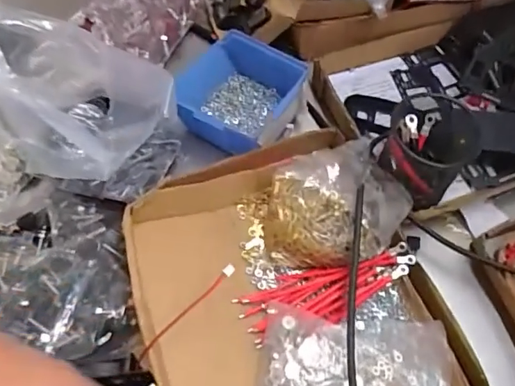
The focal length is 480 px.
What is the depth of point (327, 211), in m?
0.45
